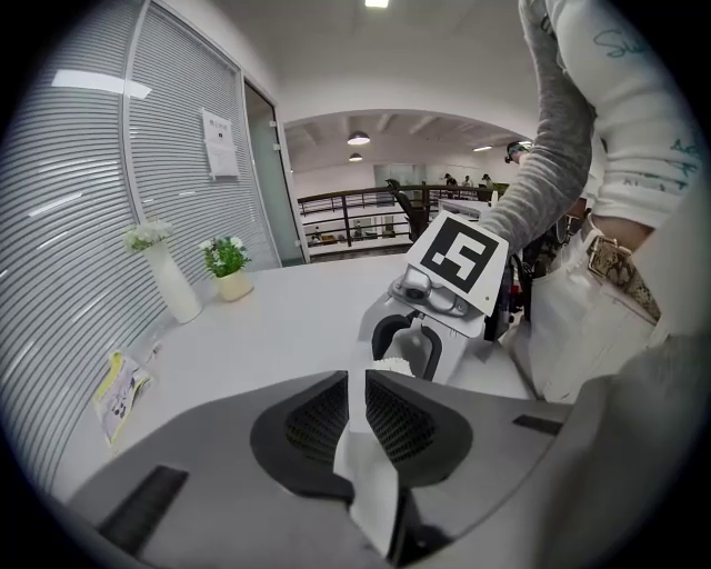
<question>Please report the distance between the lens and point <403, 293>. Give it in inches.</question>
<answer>About 6.5 inches.</answer>
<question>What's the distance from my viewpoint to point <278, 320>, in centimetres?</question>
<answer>It's 34.6 centimetres away.</answer>
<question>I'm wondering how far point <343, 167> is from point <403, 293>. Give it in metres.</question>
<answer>About 5.093 metres, straight-line.</answer>
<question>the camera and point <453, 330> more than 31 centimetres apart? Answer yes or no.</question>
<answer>no</answer>
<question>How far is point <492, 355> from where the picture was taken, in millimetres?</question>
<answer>It's about 207 millimetres away.</answer>
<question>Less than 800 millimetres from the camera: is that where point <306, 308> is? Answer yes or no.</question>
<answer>yes</answer>
